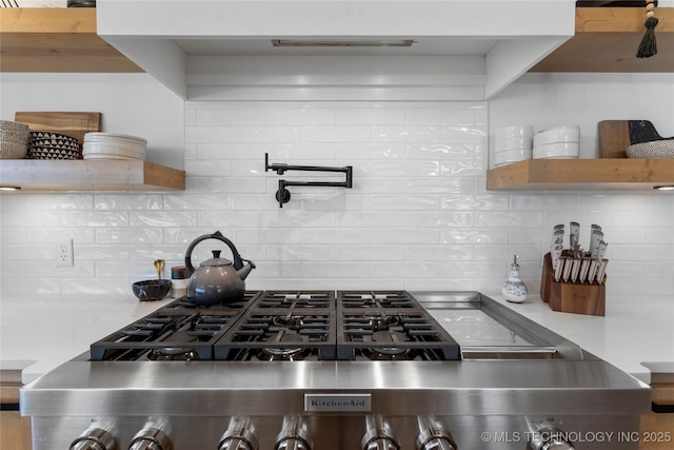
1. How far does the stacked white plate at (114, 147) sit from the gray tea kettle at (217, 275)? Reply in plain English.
Taking depth into account, the gray tea kettle at (217, 275) and the stacked white plate at (114, 147) are 0.64 meters apart.
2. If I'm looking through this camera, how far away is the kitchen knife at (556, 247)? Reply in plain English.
The camera is separated from the kitchen knife at (556, 247) by 1.72 meters.
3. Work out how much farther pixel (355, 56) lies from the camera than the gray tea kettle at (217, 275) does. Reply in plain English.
With the gray tea kettle at (217, 275) set to zero depth, pixel (355, 56) sits at 0.31 meters.
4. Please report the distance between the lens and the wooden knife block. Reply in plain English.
The distance from the camera to the wooden knife block comes out to 1.65 meters.
